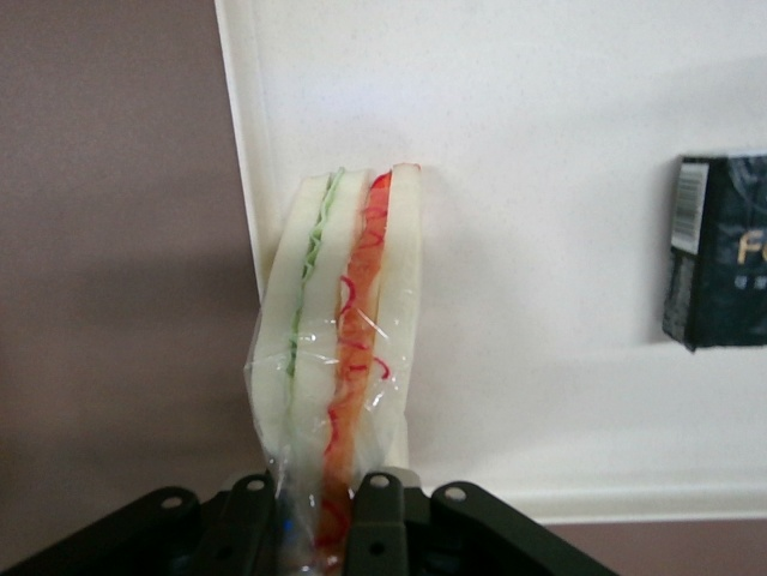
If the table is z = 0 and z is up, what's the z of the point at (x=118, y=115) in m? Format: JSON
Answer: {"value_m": 0.00}
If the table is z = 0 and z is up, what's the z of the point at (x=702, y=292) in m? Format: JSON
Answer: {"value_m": 0.03}
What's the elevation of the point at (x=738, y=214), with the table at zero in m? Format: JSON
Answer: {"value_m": 0.03}
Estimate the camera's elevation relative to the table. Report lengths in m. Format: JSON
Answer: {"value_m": 0.20}
